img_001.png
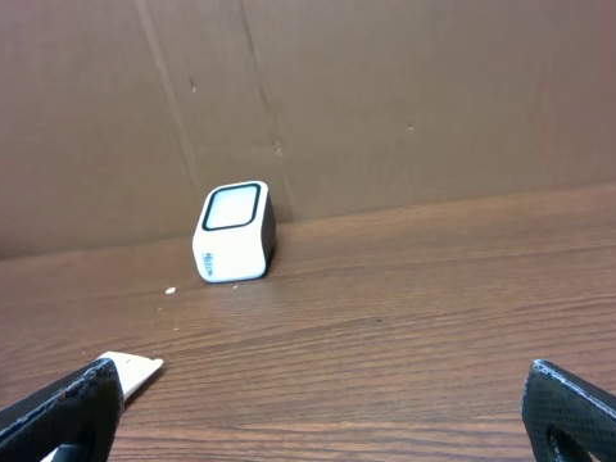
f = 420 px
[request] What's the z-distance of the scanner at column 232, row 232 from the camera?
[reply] Approx. 51.6 cm
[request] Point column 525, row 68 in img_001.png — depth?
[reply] Approx. 52.7 cm
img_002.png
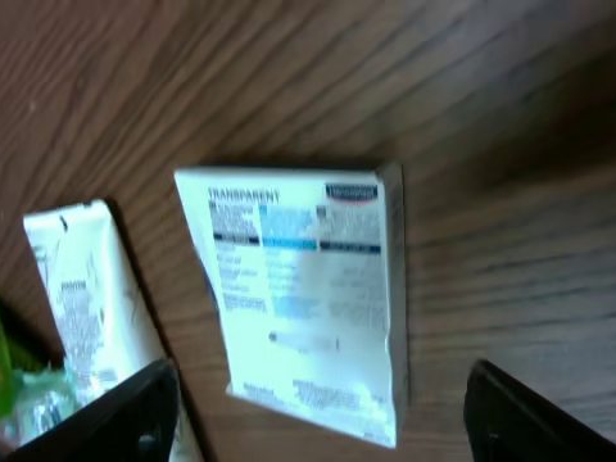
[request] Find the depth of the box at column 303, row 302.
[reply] Approx. 14.7 cm
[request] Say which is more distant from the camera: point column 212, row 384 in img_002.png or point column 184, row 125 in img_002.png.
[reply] Point column 212, row 384 in img_002.png
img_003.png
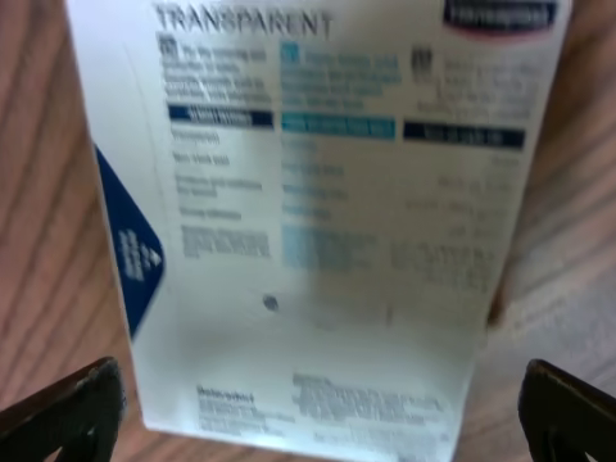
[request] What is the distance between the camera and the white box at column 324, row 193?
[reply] Approx. 9.9 cm
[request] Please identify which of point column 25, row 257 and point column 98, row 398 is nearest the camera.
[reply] Point column 98, row 398
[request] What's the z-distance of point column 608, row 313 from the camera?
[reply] Approx. 10.1 cm
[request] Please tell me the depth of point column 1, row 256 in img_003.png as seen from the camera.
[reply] Approx. 12.6 cm
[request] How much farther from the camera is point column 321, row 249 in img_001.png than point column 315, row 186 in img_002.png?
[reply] 43.6 cm
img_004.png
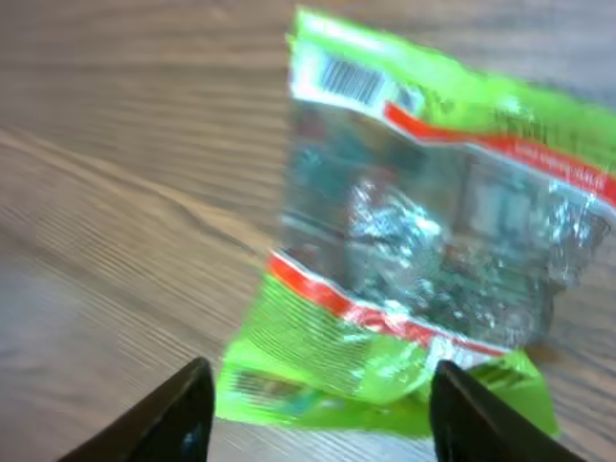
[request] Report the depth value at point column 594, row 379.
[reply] Approx. 16.2 cm
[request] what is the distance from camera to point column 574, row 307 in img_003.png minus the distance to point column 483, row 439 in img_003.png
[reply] Approx. -2.2 cm
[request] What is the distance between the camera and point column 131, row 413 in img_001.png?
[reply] Approx. 36.2 cm
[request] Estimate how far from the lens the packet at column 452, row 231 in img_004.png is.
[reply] Approx. 15.6 cm
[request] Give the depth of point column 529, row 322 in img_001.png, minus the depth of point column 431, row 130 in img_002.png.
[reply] 23.1 cm
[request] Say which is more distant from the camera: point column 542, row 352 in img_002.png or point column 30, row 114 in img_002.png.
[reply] Point column 30, row 114 in img_002.png
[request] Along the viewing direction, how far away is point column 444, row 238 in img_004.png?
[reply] Approx. 15.7 cm
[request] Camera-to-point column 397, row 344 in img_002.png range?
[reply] Approx. 14.9 cm
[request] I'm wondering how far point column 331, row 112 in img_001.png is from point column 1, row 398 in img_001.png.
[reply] Approx. 50.6 cm
